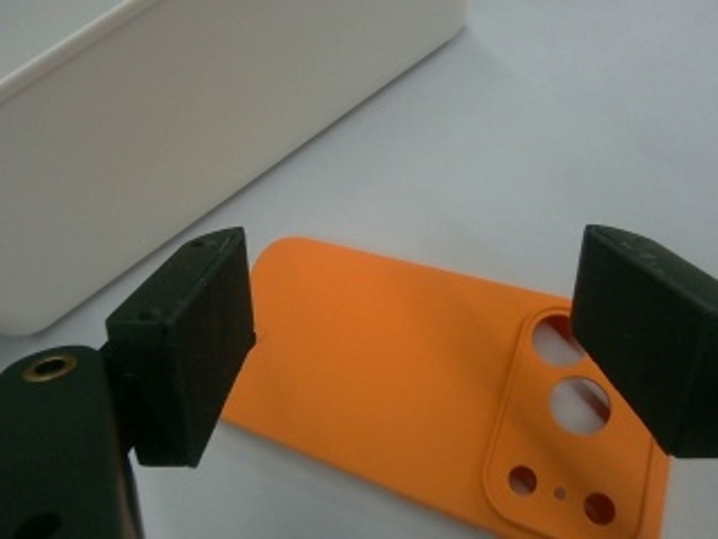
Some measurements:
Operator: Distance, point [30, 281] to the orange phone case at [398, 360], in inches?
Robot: 5.8
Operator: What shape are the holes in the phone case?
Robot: Round
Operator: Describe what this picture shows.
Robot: Two dark gripper fingers are held open over an orange phone case lying on a white surface, with a white bin beside it.
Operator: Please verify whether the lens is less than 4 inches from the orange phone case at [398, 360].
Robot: no
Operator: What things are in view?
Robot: An orange phone case, a white bin and dark gripper fingers
